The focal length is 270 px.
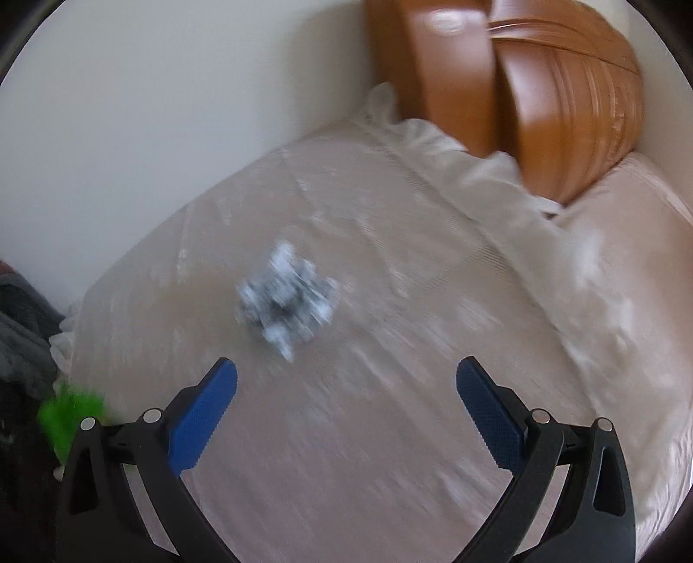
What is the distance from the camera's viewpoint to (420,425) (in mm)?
140

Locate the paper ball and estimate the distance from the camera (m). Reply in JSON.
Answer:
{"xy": [286, 303], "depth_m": 0.150}

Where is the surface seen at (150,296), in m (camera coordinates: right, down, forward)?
(-0.226, 0.012, 0.249)

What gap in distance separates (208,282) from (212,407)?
17.5cm

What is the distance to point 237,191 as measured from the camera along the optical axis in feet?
0.978

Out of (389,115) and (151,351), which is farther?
(389,115)

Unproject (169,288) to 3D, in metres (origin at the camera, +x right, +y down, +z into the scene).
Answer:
(-0.192, 0.003, 0.245)

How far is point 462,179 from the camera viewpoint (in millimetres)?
210

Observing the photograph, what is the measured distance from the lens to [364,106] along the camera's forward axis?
310 millimetres

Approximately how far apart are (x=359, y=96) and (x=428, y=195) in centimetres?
21.5

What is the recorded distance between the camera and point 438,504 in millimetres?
112

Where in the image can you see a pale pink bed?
[628, 208]

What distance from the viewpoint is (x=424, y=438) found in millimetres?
135

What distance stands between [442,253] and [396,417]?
0.119m

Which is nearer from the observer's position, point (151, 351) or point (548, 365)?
point (548, 365)

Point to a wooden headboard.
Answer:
[542,87]

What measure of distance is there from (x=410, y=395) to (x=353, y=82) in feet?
1.226

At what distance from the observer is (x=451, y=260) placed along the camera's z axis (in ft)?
0.608

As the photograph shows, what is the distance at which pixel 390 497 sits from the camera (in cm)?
12.1

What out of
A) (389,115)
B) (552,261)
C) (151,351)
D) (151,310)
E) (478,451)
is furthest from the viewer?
(389,115)
